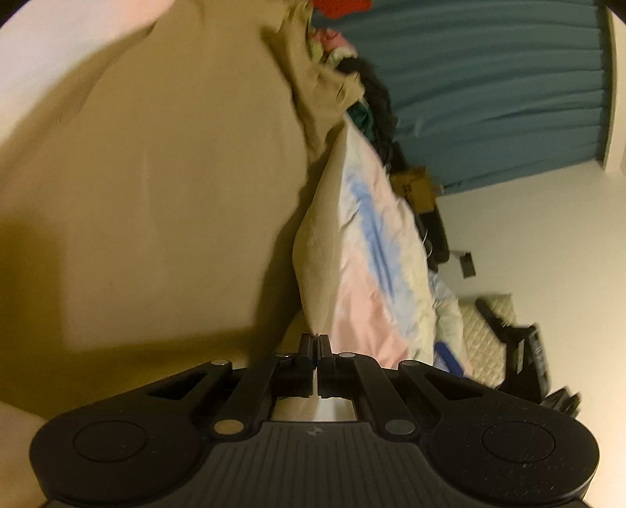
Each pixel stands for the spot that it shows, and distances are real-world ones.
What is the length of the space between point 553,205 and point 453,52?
130.6cm

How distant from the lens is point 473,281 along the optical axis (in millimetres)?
1842

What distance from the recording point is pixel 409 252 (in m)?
0.798

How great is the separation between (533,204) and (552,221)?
0.649 feet

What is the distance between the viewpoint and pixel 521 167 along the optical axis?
166.0 cm

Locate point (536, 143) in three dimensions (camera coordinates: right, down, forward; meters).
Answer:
(1.550, -0.912, 1.474)

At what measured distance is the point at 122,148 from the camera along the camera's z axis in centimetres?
12.6

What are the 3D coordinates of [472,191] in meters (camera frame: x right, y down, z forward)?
(1.168, -0.602, 1.912)

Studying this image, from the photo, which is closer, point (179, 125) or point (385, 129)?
point (179, 125)

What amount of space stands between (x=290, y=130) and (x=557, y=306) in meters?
2.050

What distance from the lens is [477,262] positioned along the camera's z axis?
1.839 meters

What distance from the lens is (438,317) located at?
110.2 cm

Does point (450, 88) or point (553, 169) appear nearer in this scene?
point (450, 88)

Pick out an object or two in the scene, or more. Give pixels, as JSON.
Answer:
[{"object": "tan garment", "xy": [164, 188]}]

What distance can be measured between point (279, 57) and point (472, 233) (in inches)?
76.58

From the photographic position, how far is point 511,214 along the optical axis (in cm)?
173.1

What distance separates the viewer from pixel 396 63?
50.65 inches

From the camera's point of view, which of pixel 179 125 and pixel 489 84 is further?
pixel 489 84
